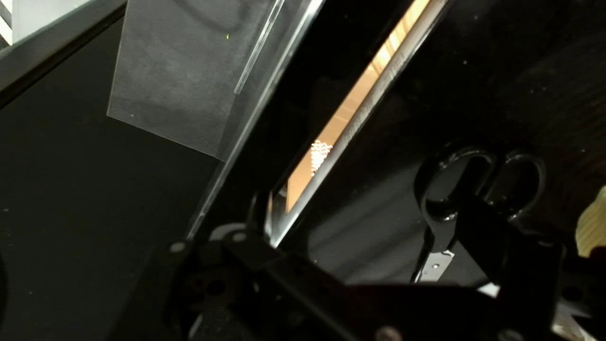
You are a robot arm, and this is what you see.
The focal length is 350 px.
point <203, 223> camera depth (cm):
20.4
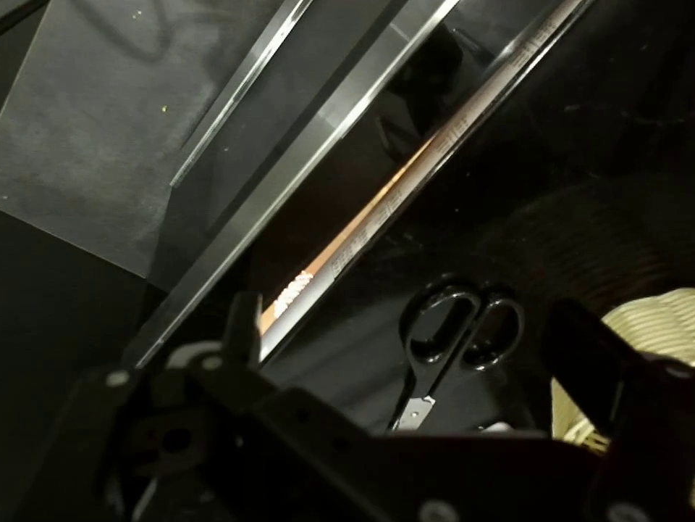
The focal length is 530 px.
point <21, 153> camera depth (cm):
50.6
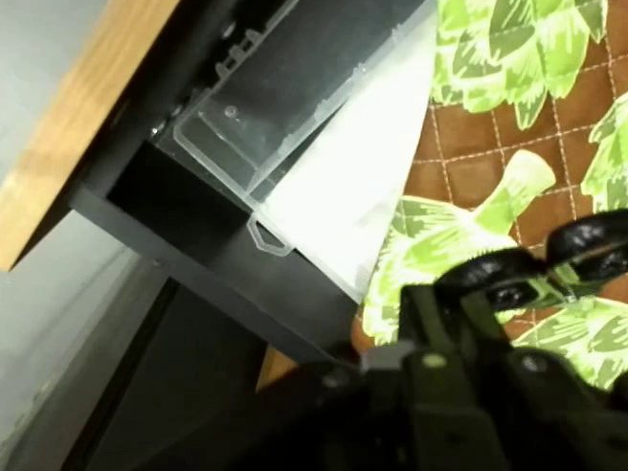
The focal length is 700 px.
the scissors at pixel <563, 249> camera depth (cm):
15.1
